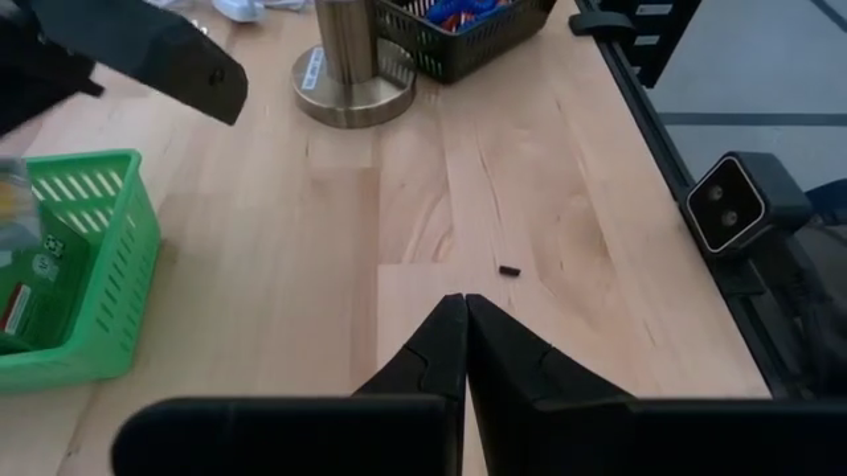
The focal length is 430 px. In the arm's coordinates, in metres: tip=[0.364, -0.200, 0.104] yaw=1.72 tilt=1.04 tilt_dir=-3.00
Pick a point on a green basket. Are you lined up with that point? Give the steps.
Green basket: at (73, 286)
Spot straight below the gripper: (449, 439)
Error right in the image: about -0.208 m
Error up in the image: about 0.077 m
Image right, in the arm's axes = (cos(yaw), sin(yaw)) = (cos(1.72), sin(1.72)) = (-0.149, 0.989)
Image up, in the arm's axes = (-sin(yaw), cos(yaw)) = (-0.989, -0.149)
Move = error right * image right + error up * image up = -0.208 * (-0.149, 0.989) + 0.077 * (-0.989, -0.149) = (-0.045, -0.217) m
New position = tip + move = (0.364, -0.200) + (-0.045, -0.217) = (0.319, -0.417) m
Distance to move = sqrt((-0.045)^2 + (-0.217)^2) = 0.222 m
Lined up (within 0.02 m)? 0.222 >= 0.02, so no
